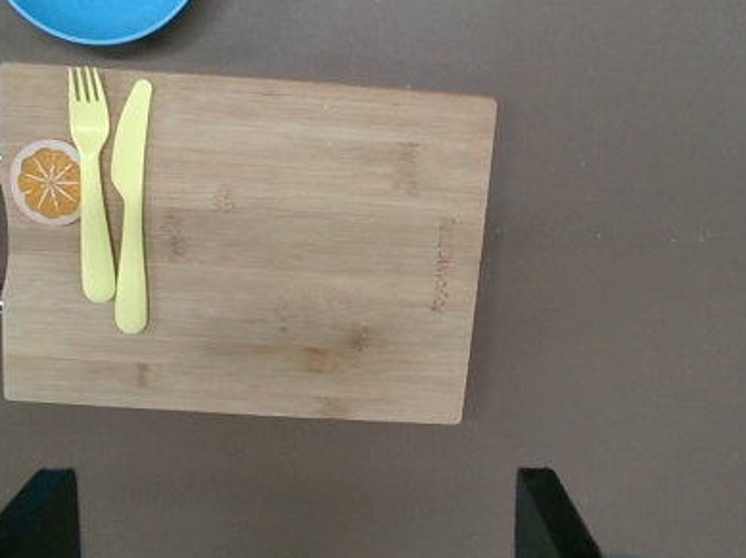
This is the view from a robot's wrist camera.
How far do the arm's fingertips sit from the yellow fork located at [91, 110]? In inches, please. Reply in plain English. The straight-line distance between the gripper tips and the yellow fork located at [91, 110] is 14.8 inches.
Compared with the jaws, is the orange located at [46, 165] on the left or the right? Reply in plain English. The orange located at [46, 165] lies to the gripper's left.
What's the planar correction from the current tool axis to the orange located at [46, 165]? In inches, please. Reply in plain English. The in-plane displacement from the gripper axis to the orange located at [46, 165] amounts to 7.4 inches left and 2.3 inches up.
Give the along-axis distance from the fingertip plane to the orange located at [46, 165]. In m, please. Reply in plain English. In the gripper's forward direction, the gap from the tips to the orange located at [46, 165] measures 0.331 meters.
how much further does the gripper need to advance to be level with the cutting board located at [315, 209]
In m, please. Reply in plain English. The forward offset of the cutting board located at [315, 209] from the gripper's fingertips along the approach axis is 0.347 meters.
